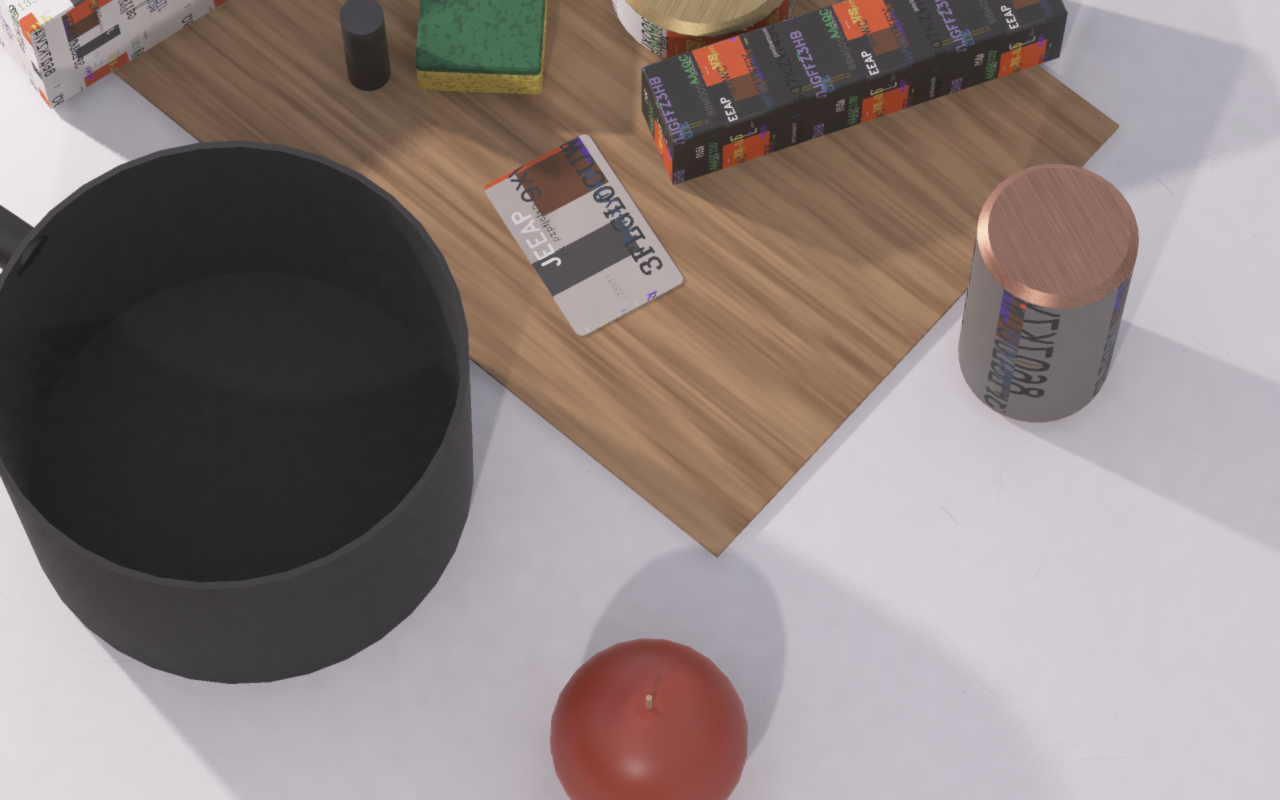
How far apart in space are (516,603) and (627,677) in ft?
0.347

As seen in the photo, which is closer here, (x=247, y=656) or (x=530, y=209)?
(x=247, y=656)

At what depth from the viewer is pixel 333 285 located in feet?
5.744

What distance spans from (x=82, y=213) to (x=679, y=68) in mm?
273

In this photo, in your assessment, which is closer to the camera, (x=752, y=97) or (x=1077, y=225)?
(x=1077, y=225)

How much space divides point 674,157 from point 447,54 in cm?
11.4

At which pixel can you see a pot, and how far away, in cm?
(234, 408), 172.6 cm

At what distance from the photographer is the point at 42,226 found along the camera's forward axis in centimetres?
163.9

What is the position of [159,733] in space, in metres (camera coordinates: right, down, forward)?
(-0.201, 0.139, 1.669)

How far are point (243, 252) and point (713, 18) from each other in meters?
0.232

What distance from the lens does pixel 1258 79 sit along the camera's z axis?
1.796m

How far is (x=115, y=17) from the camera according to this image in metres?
1.760

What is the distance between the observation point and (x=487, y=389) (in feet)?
5.689

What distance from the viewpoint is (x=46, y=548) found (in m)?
1.618

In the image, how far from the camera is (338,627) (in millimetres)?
1645

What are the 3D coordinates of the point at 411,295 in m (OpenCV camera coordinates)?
(-0.097, -0.045, 1.703)

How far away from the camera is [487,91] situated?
5.867 ft

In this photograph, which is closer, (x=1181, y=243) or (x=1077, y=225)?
(x=1077, y=225)

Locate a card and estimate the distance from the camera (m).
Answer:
(583, 235), 1.761 m
